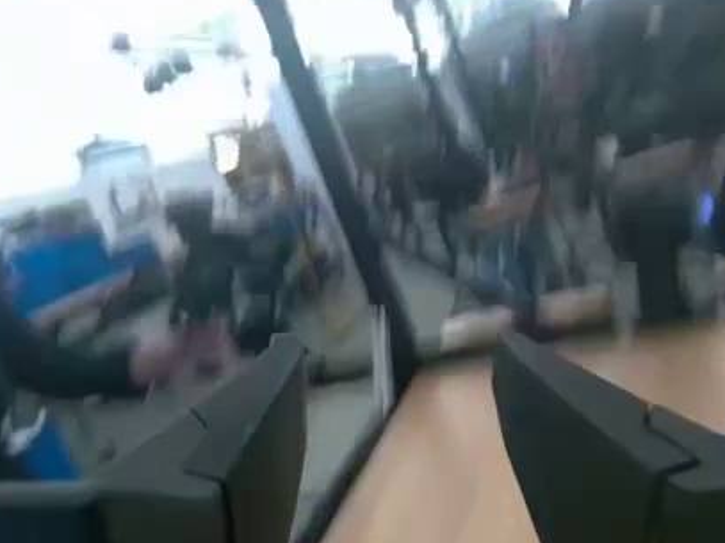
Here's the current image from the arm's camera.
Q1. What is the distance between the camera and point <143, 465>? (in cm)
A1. 6.0 centimeters, roughly.

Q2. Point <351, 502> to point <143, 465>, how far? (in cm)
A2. Roughly 62.4 centimeters.

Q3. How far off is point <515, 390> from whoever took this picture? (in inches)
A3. Somewhere near 3.9 inches.

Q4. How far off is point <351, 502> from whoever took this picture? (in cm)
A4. Point <351, 502> sits about 63.8 centimeters away.

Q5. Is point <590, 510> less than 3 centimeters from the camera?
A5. no

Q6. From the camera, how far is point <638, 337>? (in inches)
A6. It's 30.1 inches away.

